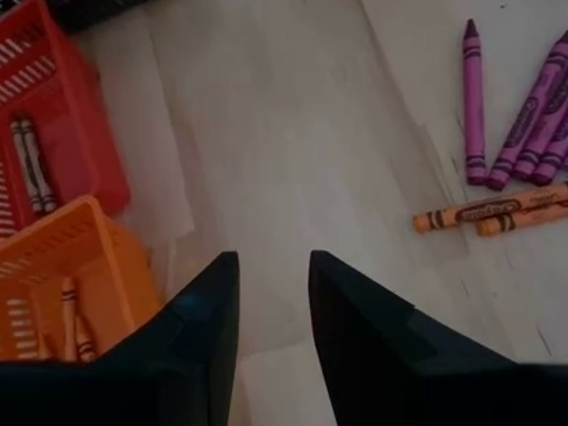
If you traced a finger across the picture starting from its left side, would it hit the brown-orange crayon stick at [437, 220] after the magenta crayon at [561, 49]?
no

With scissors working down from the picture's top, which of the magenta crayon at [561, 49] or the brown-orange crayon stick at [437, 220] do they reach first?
the magenta crayon

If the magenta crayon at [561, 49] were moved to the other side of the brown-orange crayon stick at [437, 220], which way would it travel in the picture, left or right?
left

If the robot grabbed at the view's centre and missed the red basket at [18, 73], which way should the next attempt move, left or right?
left

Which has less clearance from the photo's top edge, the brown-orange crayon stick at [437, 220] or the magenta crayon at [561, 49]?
the magenta crayon

